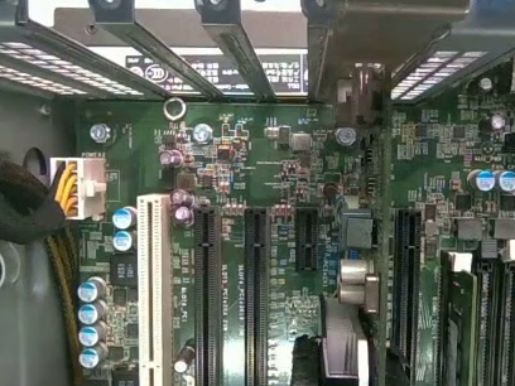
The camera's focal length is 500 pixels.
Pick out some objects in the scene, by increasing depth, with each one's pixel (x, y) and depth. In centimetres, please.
1. white power connector: [90, 172]; 18.8 cm
2. blue silver capacitor: [480, 179]; 19.6 cm
3. blue silver capacitor: [123, 218]; 19.7 cm
4. blue silver capacitor: [88, 313]; 19.7 cm
5. blue silver capacitor: [90, 357]; 19.8 cm
6. black expansion slot: [306, 218]; 19.8 cm
7. black expansion slot: [407, 223]; 19.8 cm

